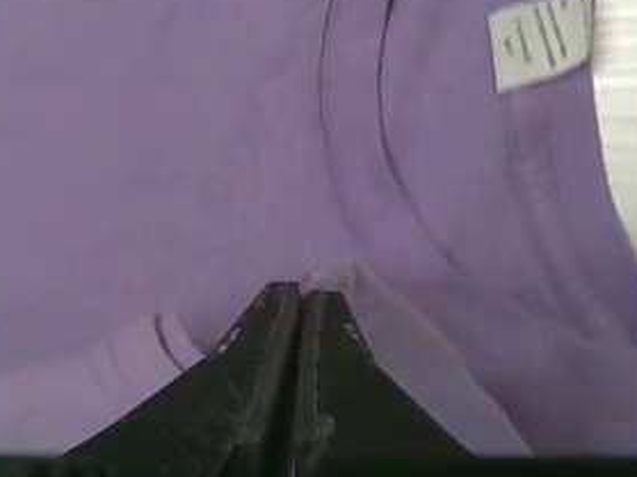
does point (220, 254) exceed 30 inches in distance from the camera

no

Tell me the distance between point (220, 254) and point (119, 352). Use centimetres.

~4.9 centimetres

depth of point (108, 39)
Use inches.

~12.9 inches

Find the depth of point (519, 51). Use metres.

~0.274 metres

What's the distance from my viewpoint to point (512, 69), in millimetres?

~275 millimetres

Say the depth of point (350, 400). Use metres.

~0.096 metres

